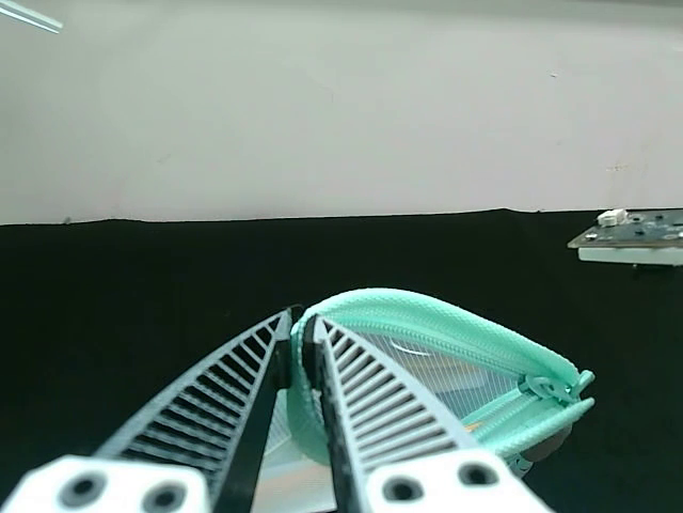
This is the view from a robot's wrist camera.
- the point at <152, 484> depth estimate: 7.0 centimeters
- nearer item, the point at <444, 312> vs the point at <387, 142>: the point at <444, 312>
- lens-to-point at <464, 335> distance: 17.8 centimeters
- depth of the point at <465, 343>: 17.9 centimeters
